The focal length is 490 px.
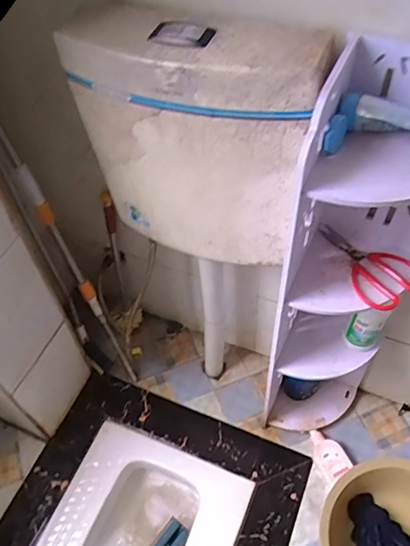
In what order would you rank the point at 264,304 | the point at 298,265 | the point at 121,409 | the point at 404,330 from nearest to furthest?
the point at 298,265 < the point at 404,330 < the point at 264,304 < the point at 121,409

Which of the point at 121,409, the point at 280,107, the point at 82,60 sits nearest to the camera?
the point at 280,107

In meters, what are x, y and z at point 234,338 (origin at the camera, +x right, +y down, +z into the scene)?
(0.084, 0.186, 1.388)

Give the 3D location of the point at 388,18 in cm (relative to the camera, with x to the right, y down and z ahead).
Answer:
(24.0, -33.4, 63.5)

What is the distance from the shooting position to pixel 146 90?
63.1 cm

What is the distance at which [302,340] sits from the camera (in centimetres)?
99.8

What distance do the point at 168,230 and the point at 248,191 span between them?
202mm

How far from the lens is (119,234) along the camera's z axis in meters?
1.194

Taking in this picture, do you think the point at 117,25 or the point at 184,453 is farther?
the point at 184,453

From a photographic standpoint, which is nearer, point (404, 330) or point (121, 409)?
point (404, 330)

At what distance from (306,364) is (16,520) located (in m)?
0.781

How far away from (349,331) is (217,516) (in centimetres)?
55.2

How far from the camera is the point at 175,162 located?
0.718m

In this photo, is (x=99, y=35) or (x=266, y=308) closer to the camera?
(x=99, y=35)

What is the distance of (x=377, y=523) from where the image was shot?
107.8cm

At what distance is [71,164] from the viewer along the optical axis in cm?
107.3

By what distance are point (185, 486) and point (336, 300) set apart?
735mm

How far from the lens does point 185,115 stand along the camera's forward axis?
25.00 inches

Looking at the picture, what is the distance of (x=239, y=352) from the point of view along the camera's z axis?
4.484ft

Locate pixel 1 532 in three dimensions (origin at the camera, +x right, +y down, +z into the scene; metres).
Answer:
(-0.473, 0.607, 1.141)

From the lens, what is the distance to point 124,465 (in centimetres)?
121.4

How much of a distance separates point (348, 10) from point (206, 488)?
103.0 centimetres
